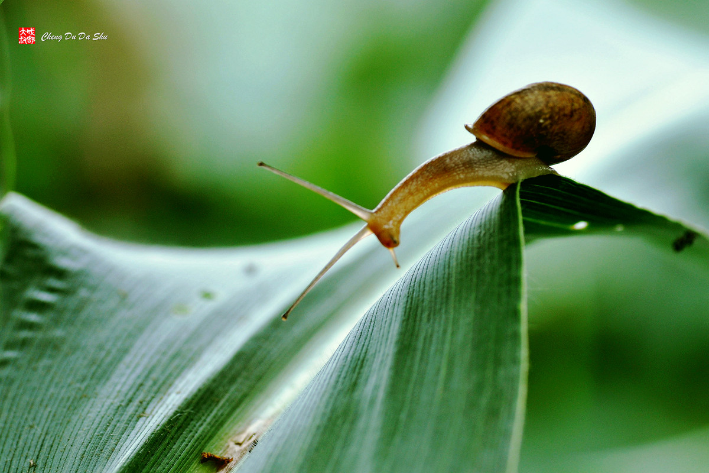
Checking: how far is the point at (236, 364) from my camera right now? 5 centimeters
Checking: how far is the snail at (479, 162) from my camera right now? 5 centimeters
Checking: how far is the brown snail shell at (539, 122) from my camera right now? 5 centimeters
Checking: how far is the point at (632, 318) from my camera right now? 7 centimeters
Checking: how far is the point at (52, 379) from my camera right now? 5 centimeters
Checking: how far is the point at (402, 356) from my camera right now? 4 centimeters
